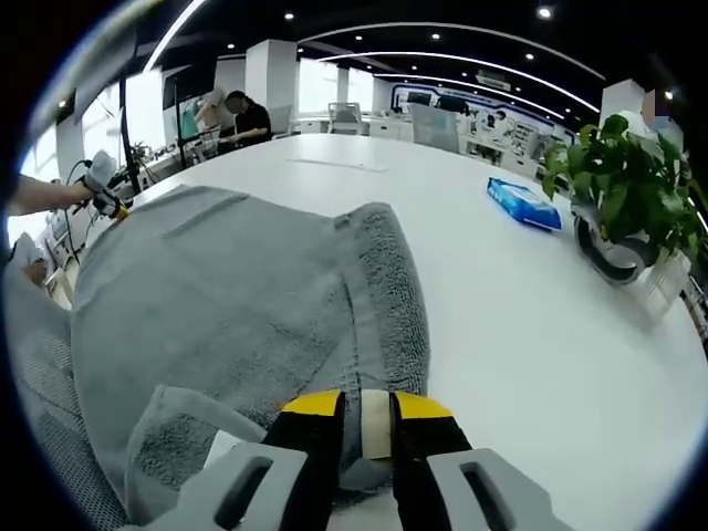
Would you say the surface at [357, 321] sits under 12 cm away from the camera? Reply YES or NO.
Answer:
NO.
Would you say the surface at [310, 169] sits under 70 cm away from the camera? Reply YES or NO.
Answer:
YES.
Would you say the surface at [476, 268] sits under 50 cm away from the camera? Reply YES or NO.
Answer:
YES.
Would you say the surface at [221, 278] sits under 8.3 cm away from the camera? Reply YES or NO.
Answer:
NO.
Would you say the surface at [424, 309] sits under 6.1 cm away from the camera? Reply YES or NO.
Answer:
NO.
